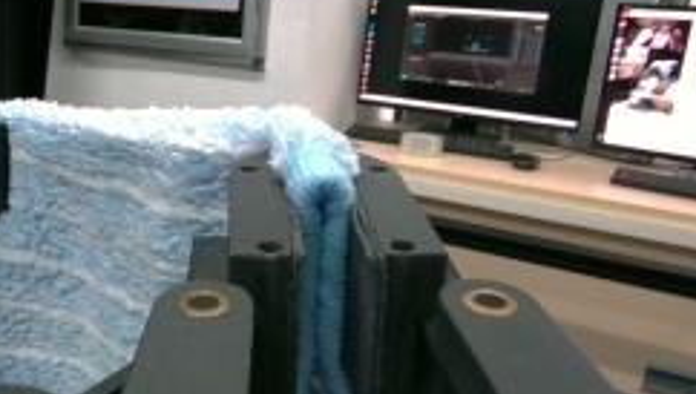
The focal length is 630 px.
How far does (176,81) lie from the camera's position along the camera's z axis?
160.2cm

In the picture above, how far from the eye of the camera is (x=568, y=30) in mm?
1701

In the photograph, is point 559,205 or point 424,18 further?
point 424,18

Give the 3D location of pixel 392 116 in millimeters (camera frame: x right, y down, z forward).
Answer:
(136, -262, 2054)

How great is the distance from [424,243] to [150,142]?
7.8cm

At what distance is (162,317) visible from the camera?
0.210 ft

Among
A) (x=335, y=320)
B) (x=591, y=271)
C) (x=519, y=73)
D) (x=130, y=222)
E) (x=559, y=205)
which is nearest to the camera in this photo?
(x=335, y=320)

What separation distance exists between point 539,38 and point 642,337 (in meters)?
0.78

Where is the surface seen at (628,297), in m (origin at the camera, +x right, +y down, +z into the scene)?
(0.573, 0.207, 1.413)

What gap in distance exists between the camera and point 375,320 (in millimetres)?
81

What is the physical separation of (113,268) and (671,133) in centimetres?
170.0

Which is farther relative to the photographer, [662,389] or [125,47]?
[125,47]

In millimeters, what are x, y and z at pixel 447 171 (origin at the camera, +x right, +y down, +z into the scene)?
(220, -61, 1485)

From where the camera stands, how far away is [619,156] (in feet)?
5.82

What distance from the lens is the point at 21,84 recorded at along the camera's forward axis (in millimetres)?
1480

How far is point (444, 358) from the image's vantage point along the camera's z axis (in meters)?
0.07

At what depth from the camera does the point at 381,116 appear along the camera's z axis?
6.715 feet

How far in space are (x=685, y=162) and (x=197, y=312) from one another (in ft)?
5.79

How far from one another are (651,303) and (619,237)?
0.536ft

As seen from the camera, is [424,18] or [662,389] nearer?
[662,389]

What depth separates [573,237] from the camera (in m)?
1.39

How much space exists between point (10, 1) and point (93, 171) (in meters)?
1.53

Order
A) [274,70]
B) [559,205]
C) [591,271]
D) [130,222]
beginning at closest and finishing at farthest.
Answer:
[130,222]
[591,271]
[559,205]
[274,70]
